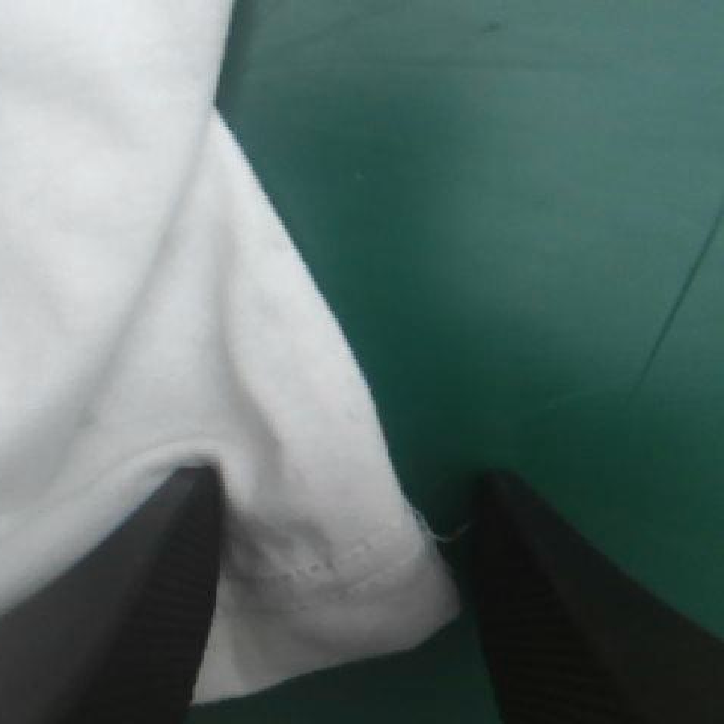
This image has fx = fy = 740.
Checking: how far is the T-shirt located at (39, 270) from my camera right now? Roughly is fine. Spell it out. Four inches.
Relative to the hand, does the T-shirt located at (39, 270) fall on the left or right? Left.
